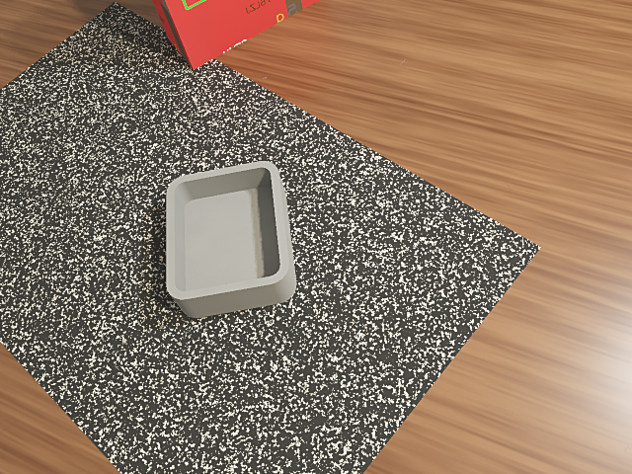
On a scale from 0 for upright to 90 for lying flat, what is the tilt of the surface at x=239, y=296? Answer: About 0°
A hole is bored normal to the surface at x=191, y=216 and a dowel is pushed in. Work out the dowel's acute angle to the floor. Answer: About 90°
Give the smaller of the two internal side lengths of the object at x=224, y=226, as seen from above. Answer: About 0.063m
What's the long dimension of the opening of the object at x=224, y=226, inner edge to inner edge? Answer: About 0.080m
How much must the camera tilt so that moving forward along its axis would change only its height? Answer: About 32°
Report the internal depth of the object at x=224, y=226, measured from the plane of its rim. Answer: About 0.021m
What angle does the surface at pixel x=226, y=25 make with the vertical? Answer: About 0°
